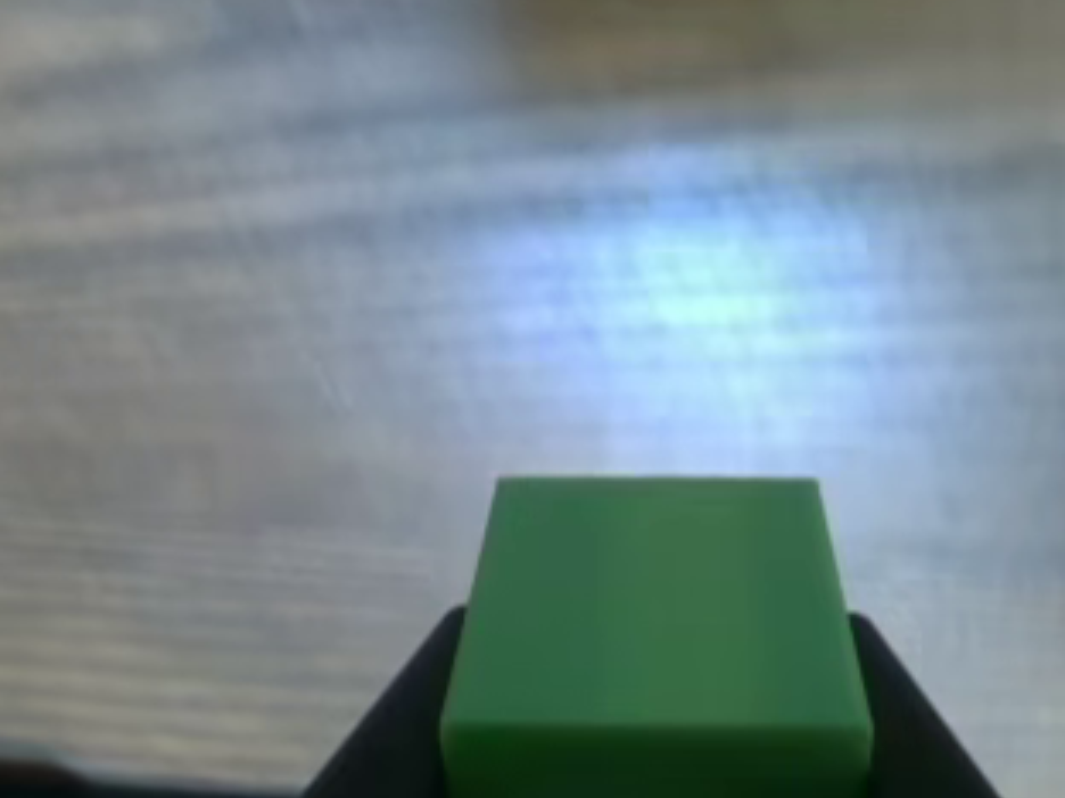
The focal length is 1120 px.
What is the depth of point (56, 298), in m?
0.247
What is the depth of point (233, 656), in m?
0.282
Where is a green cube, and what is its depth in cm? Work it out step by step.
Location: (653, 707)
Edges: (448, 705), (865, 705)
Size in pixels = 865 - 448 = 417 px
Physical size ~ 2.6 cm
Depth = focal length * physical size / size in pixels = 1120 * 2.6 / 417 = 7.0 cm
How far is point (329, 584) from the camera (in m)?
0.272
